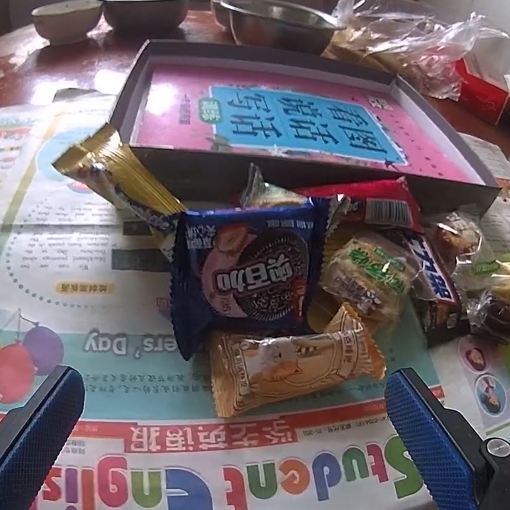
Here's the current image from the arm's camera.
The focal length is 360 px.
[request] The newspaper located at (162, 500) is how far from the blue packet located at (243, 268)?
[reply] 0.101 m
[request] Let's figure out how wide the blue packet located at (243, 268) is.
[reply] 0.068 m
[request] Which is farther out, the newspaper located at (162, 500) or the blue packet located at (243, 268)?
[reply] the blue packet
